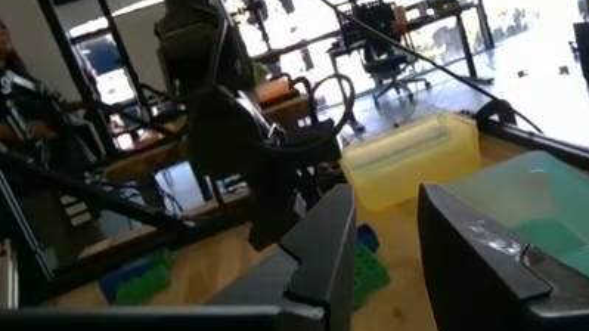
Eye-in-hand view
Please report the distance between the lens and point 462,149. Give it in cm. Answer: It's about 61.5 cm away.
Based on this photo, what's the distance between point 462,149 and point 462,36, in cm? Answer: 385.2 cm or so.
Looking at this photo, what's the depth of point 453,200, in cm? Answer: Point 453,200 sits about 9.6 cm away.
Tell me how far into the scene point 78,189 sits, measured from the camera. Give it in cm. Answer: Approximately 79.0 cm.
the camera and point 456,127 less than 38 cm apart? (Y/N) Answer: N
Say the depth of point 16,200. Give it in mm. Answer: I'd say 753 mm.
